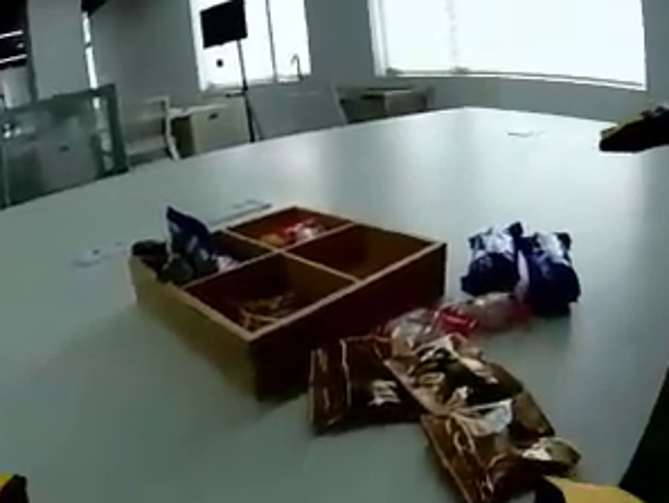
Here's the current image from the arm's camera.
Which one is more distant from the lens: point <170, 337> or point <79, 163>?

point <79, 163>

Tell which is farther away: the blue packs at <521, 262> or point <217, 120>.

point <217, 120>

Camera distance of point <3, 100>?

458 cm

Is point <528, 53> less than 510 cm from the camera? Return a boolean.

true

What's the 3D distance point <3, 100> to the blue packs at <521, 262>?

624 cm

